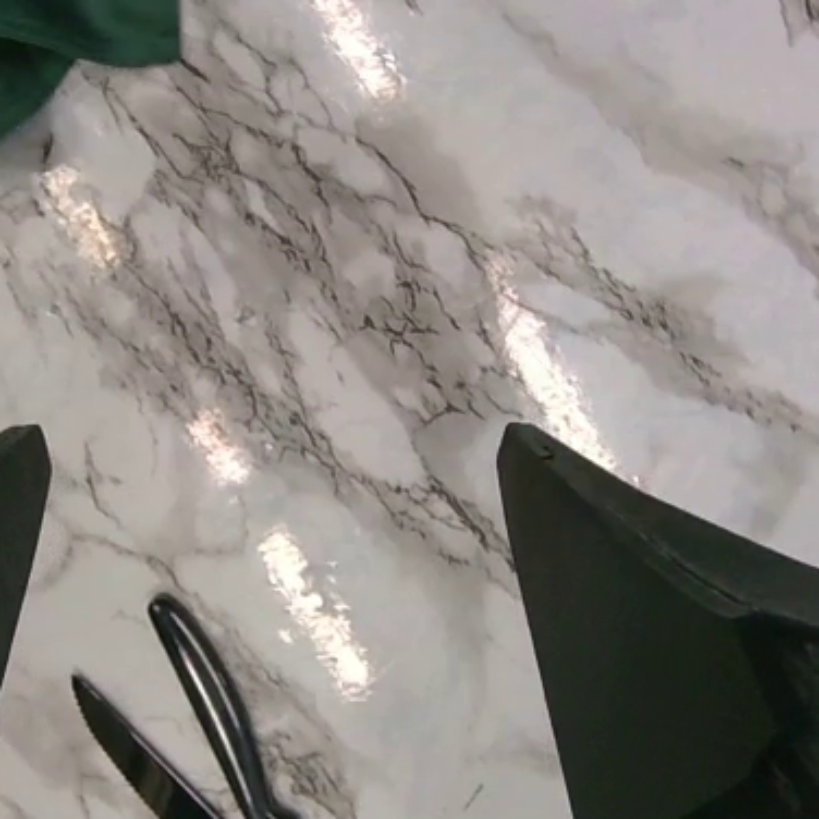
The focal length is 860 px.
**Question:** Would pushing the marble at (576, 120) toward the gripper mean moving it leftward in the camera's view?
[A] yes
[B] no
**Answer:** A

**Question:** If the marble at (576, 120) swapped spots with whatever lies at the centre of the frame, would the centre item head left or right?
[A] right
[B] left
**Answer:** A

